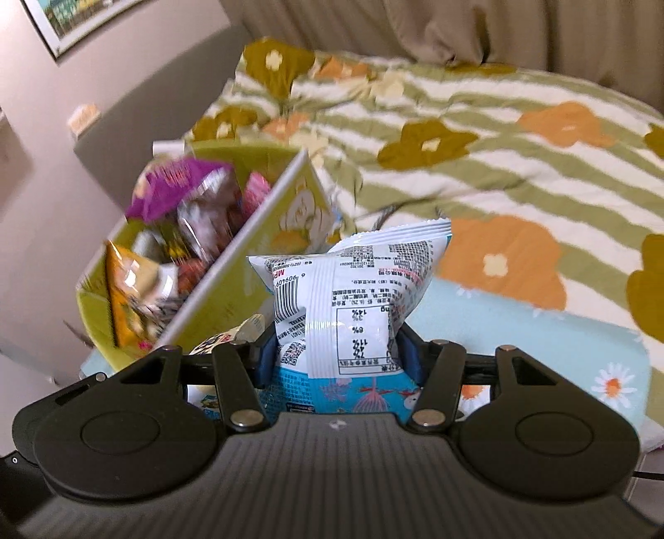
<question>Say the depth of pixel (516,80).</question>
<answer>73.7 cm from the camera.</answer>
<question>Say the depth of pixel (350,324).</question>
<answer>10.6 cm from the camera.</answer>
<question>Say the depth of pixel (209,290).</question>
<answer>25.9 cm from the camera.</answer>
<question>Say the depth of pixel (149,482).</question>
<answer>3.3 cm from the camera.</answer>
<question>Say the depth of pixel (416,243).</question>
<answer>12.5 cm from the camera.</answer>
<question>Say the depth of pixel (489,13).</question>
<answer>71.2 cm from the camera.</answer>
